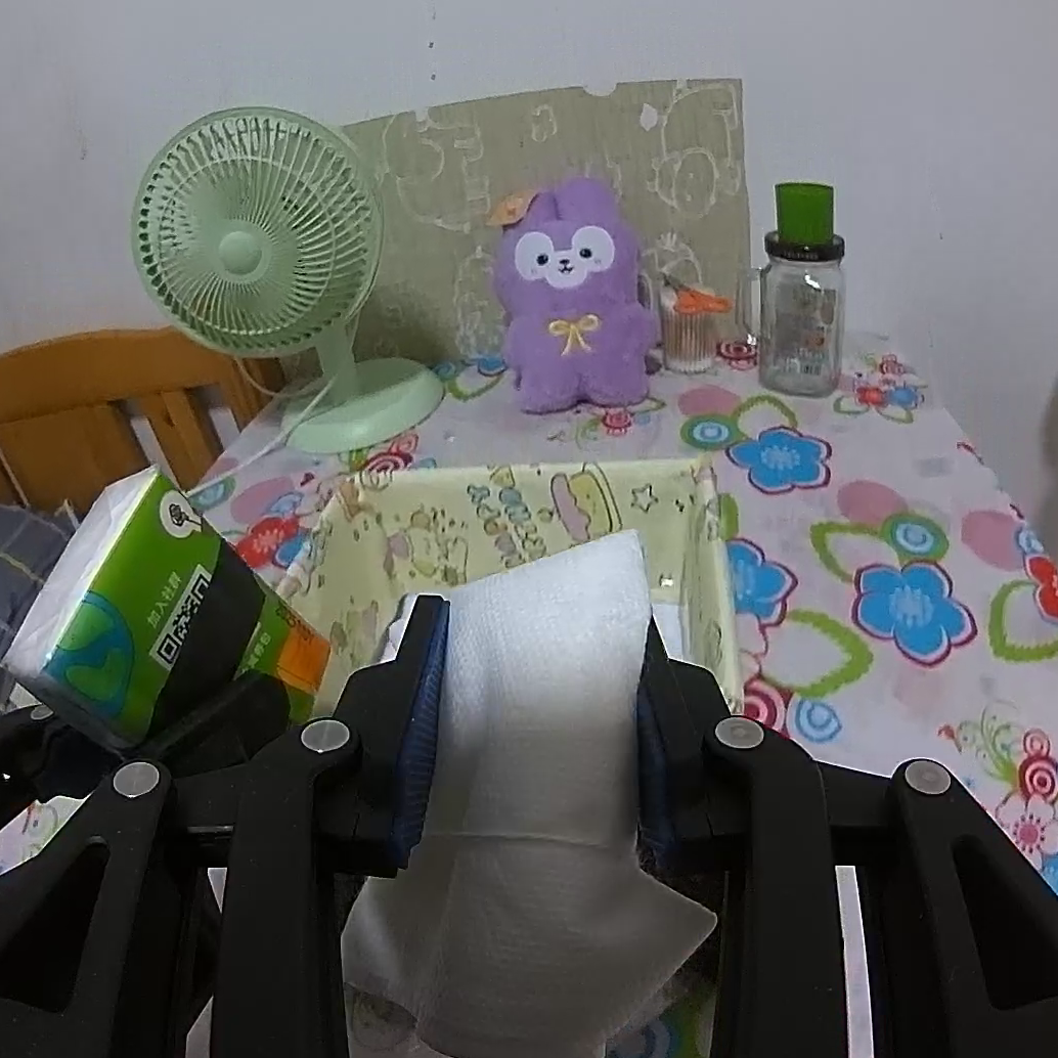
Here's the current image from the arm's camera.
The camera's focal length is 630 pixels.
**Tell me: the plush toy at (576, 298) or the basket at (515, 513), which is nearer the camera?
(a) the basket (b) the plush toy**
a

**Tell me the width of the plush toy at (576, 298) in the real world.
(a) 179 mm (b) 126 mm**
b

